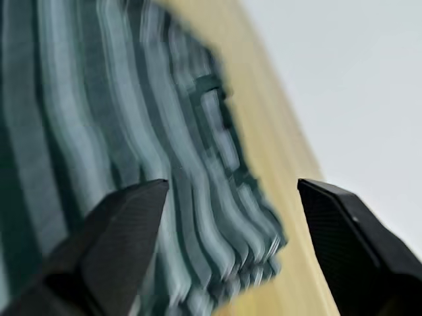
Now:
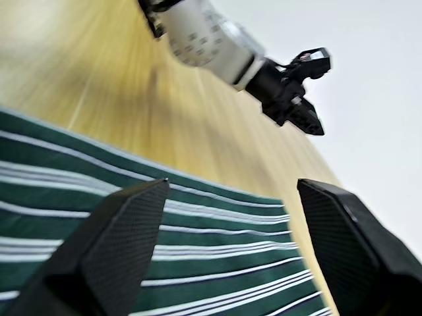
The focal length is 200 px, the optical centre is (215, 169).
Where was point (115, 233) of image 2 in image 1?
on the gripper
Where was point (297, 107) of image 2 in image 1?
out of view
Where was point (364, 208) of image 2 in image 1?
on the gripper
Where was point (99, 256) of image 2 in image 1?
on the gripper
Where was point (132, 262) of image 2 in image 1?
on the gripper
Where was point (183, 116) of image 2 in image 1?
out of view
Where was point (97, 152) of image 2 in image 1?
out of view
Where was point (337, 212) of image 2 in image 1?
on the gripper
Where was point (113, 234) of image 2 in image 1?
on the gripper
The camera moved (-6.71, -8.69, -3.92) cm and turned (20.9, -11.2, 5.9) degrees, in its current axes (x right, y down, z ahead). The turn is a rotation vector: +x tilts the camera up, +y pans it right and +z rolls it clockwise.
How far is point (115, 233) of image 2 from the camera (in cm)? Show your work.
Match in image 1: it moves with the camera, so can't triangulate
Depth by eye: about 5.9 cm
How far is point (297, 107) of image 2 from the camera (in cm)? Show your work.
Match in image 1: out of view, so can't triangulate
Depth by eye: about 28.7 cm
